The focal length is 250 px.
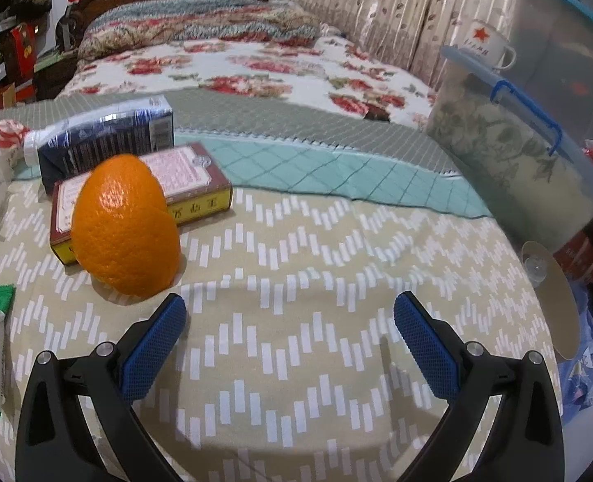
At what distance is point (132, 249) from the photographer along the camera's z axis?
0.328 ft

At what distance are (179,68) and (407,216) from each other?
0.757m

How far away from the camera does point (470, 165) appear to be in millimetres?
398

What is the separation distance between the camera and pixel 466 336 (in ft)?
0.484

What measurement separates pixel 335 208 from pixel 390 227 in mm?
50

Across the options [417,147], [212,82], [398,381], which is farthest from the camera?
[212,82]

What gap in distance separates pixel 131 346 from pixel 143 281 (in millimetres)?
48

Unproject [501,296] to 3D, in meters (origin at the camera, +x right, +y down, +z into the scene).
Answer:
(0.200, 0.058, 0.183)

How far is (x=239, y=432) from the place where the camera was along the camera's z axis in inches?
3.46

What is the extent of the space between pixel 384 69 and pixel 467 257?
110.9 cm

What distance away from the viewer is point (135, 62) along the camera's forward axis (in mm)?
587

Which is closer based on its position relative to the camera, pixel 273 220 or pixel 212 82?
pixel 273 220

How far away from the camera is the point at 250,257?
0.150m

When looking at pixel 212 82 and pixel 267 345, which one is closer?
pixel 267 345

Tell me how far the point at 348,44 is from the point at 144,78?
1.169 m

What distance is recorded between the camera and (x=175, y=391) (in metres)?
0.092

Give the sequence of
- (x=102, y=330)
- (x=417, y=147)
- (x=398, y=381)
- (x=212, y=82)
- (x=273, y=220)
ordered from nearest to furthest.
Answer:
1. (x=102, y=330)
2. (x=398, y=381)
3. (x=273, y=220)
4. (x=417, y=147)
5. (x=212, y=82)

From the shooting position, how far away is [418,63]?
93.0cm

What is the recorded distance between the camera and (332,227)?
7.25 inches

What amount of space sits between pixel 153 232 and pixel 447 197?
0.996ft

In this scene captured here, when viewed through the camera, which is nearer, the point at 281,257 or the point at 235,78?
the point at 281,257

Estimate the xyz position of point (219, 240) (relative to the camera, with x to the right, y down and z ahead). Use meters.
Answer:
(-0.048, 0.000, 0.152)

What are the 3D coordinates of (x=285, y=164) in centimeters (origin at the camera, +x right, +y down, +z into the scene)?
(-1.0, -6.9, 22.3)
